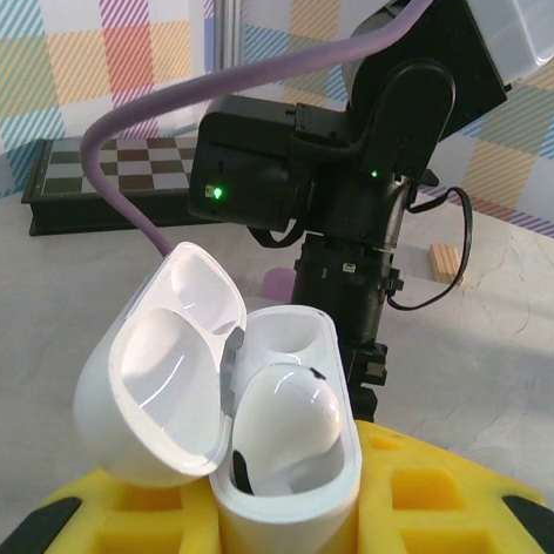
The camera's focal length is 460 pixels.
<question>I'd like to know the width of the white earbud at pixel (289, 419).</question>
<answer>1.4 centimeters</answer>
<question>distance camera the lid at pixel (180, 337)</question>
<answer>7.2 centimeters</answer>
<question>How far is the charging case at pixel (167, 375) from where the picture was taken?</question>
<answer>6.5 centimeters</answer>
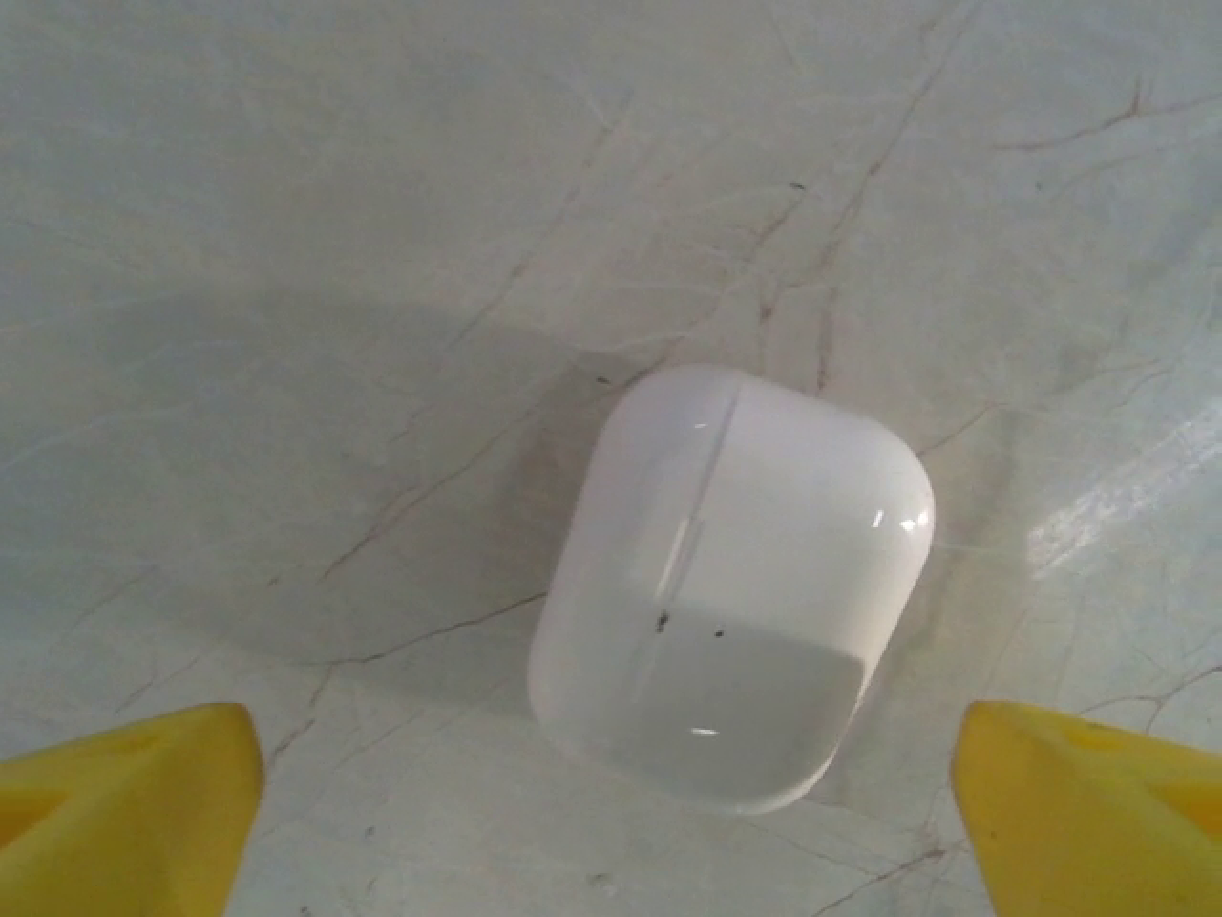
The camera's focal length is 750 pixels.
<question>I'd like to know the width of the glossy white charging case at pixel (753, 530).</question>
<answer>4.2 centimeters</answer>
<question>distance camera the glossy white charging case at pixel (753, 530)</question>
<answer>9.0 centimeters</answer>
